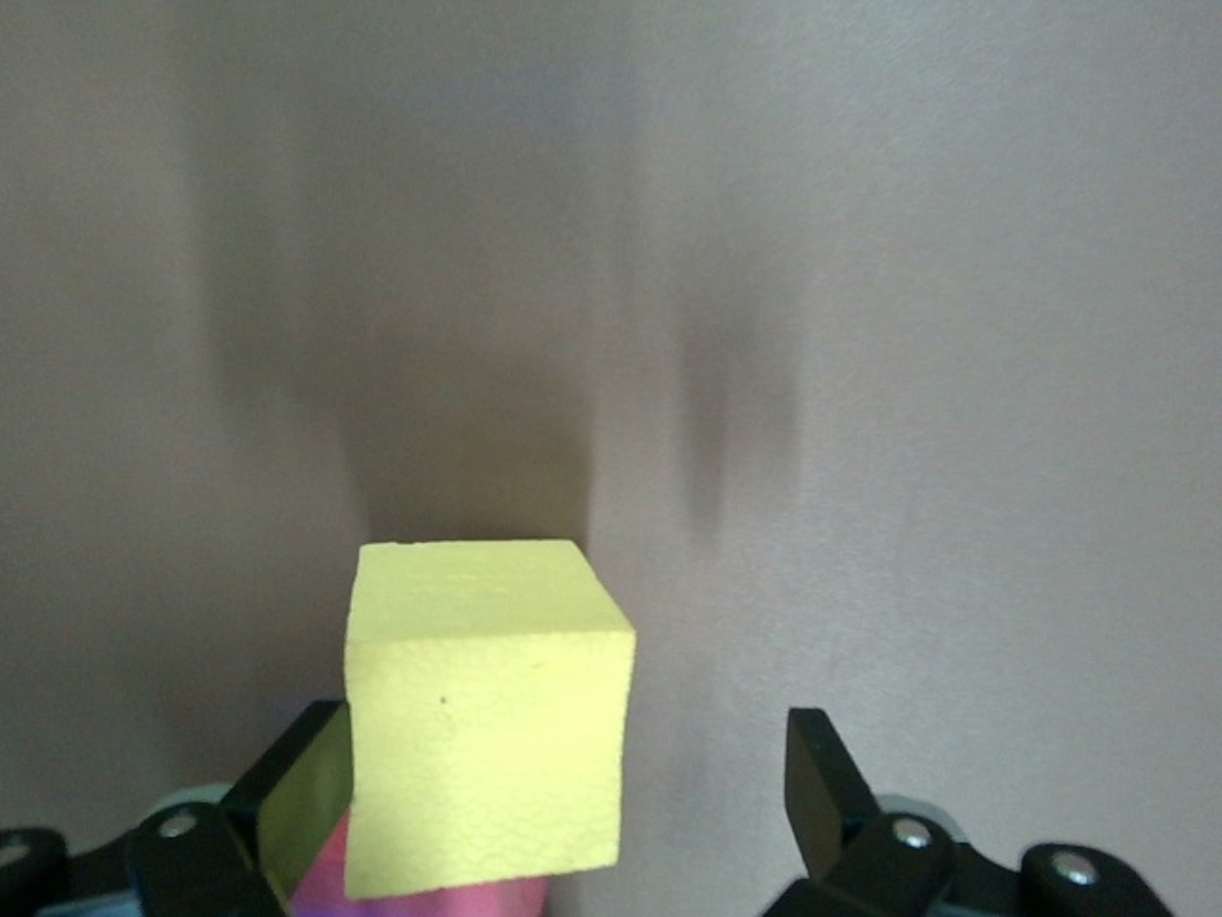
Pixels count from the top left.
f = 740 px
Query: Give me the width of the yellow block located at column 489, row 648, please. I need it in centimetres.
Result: My estimate is 5.2 cm.
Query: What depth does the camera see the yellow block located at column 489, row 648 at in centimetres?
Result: The depth is 14.2 cm.
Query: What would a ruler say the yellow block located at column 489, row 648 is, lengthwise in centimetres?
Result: around 7.5 cm
